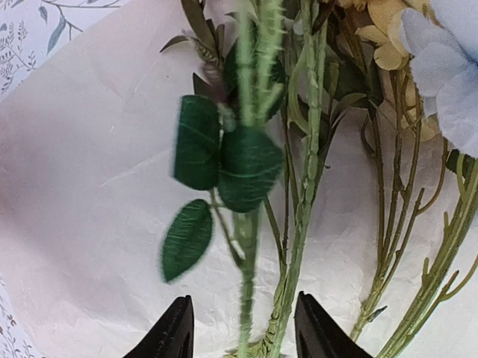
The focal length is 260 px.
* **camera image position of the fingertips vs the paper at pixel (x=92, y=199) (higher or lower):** lower
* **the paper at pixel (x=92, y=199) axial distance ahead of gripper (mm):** 68
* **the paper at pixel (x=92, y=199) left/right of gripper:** left
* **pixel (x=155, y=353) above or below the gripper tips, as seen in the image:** below
